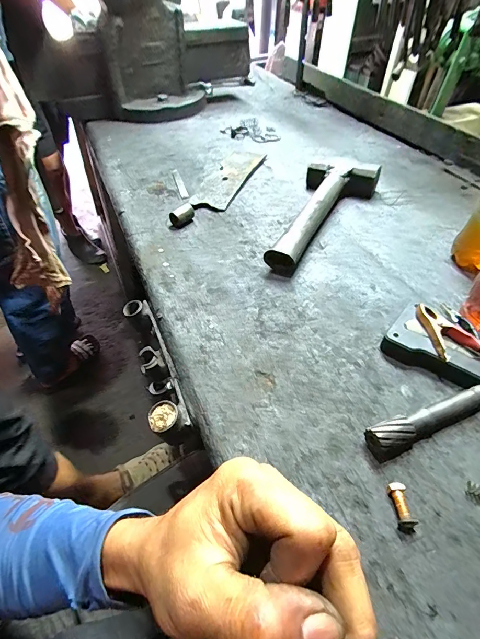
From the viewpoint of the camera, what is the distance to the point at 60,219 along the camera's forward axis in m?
1.717

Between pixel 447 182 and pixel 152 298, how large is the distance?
53.2cm

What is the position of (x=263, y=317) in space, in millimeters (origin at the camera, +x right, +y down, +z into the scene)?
(27, -1, 403)

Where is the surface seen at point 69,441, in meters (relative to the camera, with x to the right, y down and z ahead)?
(-0.598, 0.429, 1.173)

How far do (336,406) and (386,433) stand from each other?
0.168 ft

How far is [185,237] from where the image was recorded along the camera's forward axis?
0.534 meters

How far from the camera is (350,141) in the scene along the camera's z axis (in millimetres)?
782

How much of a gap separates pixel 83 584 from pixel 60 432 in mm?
1154

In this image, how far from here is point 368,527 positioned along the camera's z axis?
24.7 cm

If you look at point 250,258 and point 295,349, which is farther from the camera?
point 250,258

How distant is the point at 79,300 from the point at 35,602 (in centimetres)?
166.2

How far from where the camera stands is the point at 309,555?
13.5cm

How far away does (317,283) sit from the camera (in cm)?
44.0

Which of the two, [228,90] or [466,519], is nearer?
[466,519]

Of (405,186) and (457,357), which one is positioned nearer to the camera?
(457,357)

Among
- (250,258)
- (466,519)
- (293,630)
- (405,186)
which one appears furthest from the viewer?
(405,186)

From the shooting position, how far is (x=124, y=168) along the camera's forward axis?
704 millimetres

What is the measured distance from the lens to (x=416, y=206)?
56.8 cm

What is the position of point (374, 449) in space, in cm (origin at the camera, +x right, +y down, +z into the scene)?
(10.7, 10.5, 27.9)

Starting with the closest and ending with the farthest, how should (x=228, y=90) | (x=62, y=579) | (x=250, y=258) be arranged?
(x=62, y=579) → (x=250, y=258) → (x=228, y=90)

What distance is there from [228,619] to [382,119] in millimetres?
898

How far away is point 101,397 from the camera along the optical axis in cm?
131.2

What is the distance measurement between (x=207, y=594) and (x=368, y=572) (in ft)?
0.488
